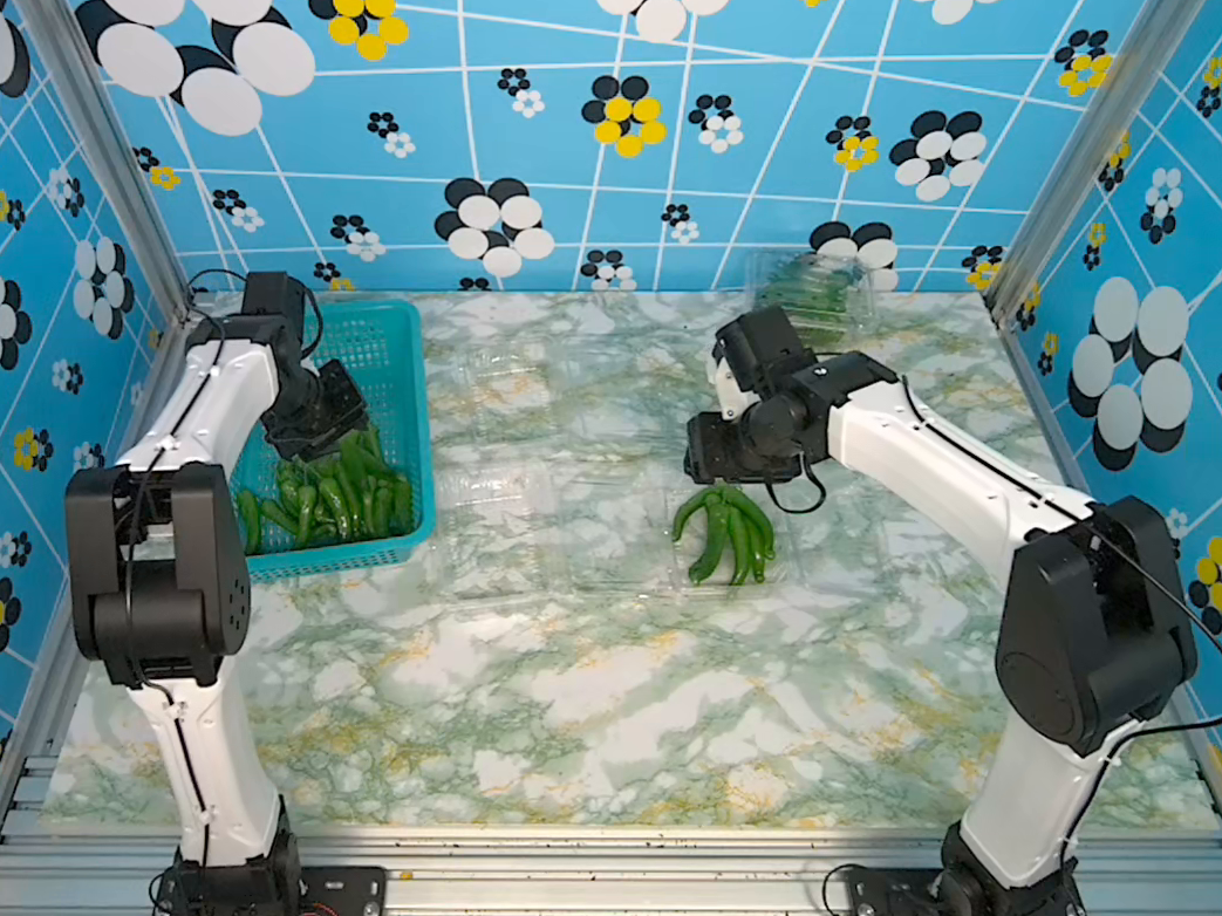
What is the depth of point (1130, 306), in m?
1.006
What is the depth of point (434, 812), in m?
0.809
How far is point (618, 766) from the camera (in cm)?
83.5
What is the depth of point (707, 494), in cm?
99.7
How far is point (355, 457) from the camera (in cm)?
100.3
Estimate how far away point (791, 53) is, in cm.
98.8
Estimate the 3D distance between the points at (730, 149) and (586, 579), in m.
0.562
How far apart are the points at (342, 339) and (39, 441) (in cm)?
39.7
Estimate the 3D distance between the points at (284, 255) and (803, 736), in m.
0.895
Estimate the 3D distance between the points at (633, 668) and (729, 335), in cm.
37.3
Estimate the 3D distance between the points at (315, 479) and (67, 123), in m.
0.501
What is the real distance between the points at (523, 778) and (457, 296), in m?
0.657
